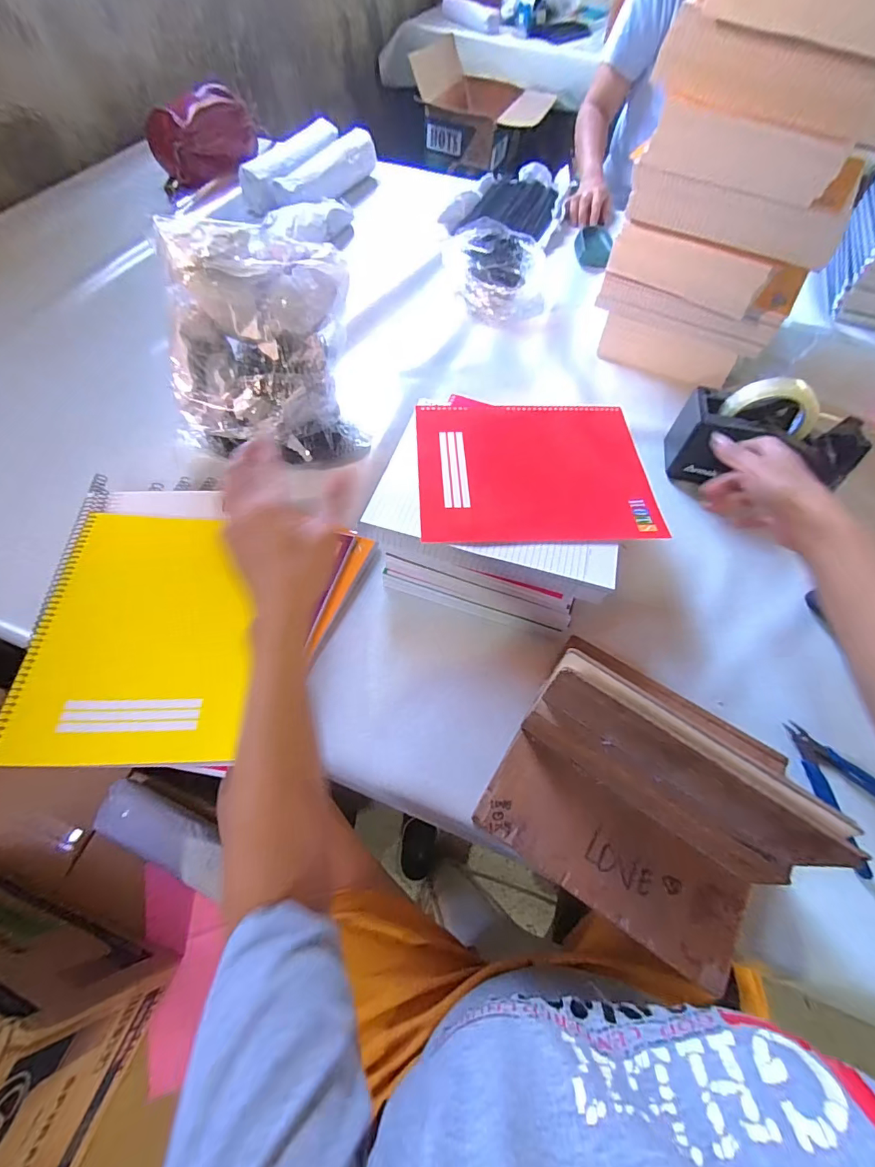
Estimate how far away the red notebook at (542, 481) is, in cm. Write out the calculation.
Edge pixels: (417, 475), (646, 475)
Real size ≈ 25.5 cm
Size in the image = 646 − 417 = 229 px
Focal length ≈ 450 px
Distance from the camera = focal length × real size / size in the image = 450 × 25.5 / 229 = 50.1 cm
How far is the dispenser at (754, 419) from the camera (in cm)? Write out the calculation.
Edge pixels: (664, 439), (871, 444)
Real size ≈ 25.1 cm
Size in the image = √((871 − 664)² + (444 − 439)²) = 207 px
Distance from the camera = focal length × real size / size in the image = 450 × 25.1 / 207 = 54.6 cm
